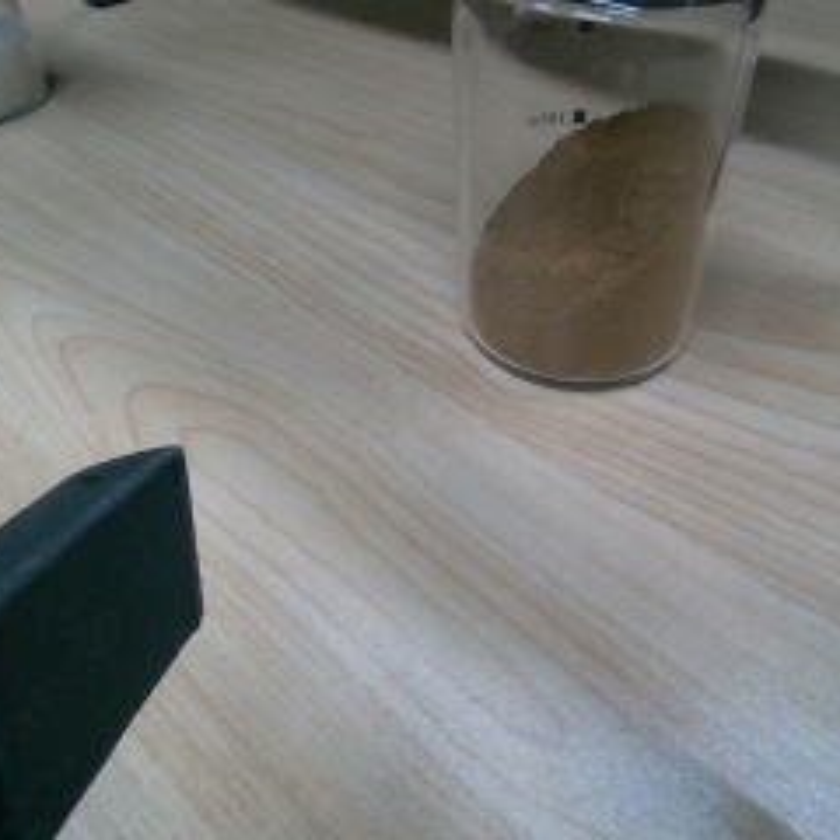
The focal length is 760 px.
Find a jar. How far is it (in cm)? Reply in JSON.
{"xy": [603, 85], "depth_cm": 11.2}
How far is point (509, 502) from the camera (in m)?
0.130
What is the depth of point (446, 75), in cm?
25.7
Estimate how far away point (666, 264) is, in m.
0.135
